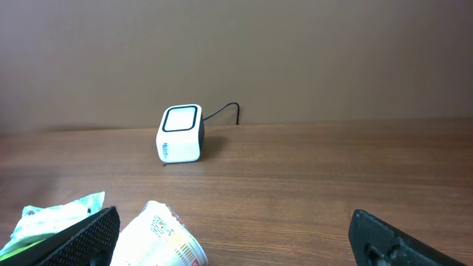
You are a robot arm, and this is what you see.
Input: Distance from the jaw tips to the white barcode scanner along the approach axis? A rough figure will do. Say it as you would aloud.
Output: thirty-seven centimetres
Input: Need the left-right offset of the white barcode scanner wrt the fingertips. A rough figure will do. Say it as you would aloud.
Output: left by eleven centimetres
